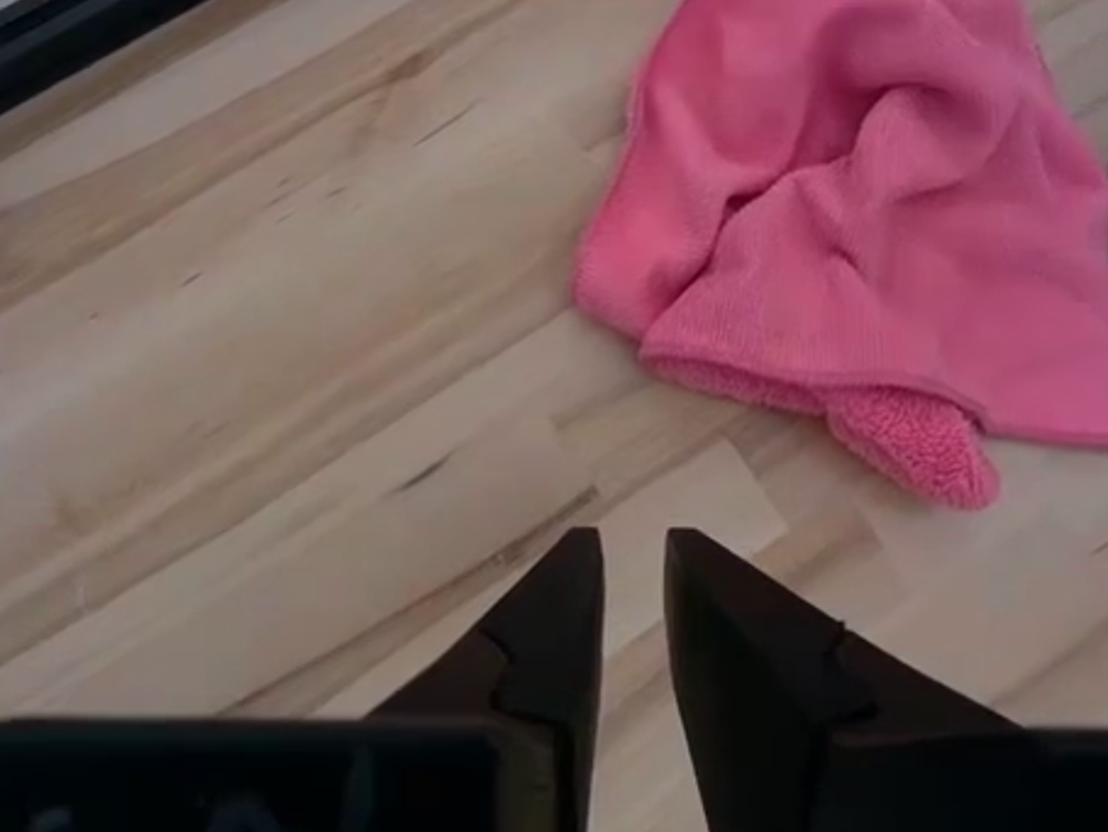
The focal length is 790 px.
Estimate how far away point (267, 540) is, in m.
0.279
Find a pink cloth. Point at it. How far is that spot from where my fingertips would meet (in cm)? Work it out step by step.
Where the fingertips would meet: at (635, 573), depth ≈ 11.0 cm
Pink cloth: at (845, 247), depth ≈ 27.3 cm
Ahead = object depth - fingertip depth = 27.3 - 11.0 = 16.3 cm
Right of the fingertips ≈ 8.8 cm
Down from the fingertips ≈ -8.4 cm
Total distance = √(ahead² + right² + down²) = √(16.3² + 8.8² + (-8.4)²) = 20.3 cm
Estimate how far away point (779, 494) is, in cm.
29.1
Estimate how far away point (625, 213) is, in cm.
28.2
